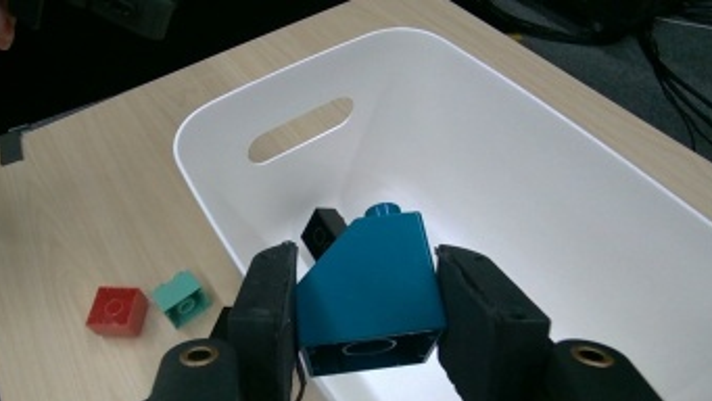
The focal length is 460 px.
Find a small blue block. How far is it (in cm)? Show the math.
Pixel: (182, 299)
Edge pixels: (161, 311), (200, 285)
Size in the image = sqrt((200 - 161)^2 + (311 - 285)^2) = 47 px
Physical size: about 3.1 cm
Distance = focal length * physical size / size in the image = 460 * 3.1 / 47 = 30.3 cm
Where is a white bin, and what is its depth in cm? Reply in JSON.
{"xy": [449, 145], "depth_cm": 31.7}
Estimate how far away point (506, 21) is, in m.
1.58
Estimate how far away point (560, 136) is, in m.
0.24
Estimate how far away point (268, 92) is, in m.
0.27
